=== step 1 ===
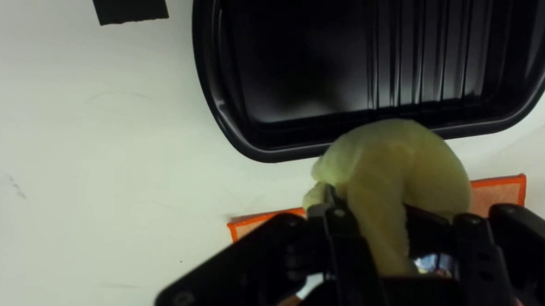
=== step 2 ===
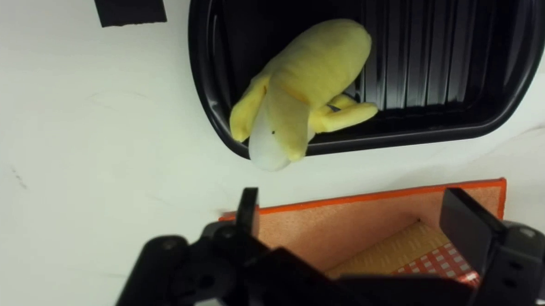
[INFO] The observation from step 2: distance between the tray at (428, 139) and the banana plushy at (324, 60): 11.9 centimeters
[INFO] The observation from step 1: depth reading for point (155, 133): 28.3 centimeters
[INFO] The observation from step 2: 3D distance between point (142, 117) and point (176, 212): 9.8 centimeters
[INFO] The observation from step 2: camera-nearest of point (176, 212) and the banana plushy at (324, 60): The banana plushy at (324, 60)
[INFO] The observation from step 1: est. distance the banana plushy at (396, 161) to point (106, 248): 29.4 centimeters
